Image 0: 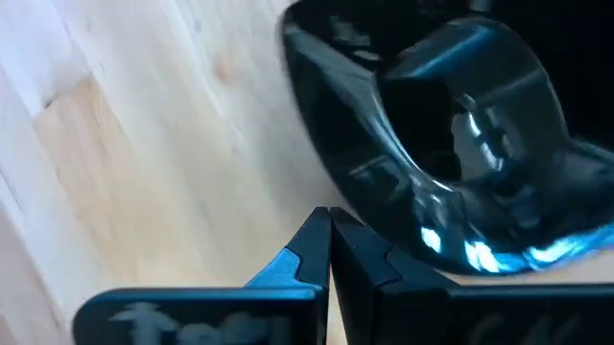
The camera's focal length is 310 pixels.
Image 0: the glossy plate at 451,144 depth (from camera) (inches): 3.8
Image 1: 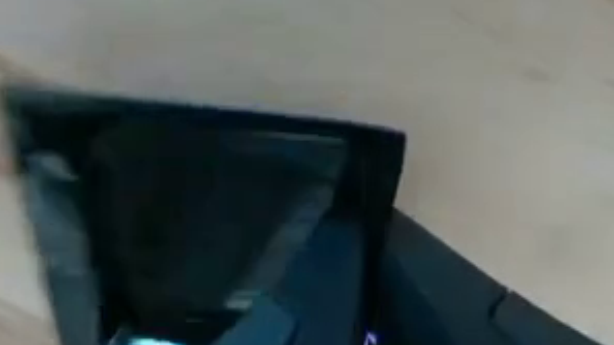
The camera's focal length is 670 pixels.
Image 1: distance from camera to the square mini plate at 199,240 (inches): 5.0
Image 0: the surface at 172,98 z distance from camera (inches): 4.9
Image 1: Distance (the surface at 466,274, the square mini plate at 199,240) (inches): 2.3
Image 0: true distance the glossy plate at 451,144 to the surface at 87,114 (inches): 5.9
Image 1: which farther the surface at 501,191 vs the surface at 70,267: surface at 70,267
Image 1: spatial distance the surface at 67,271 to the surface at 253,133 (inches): 2.0
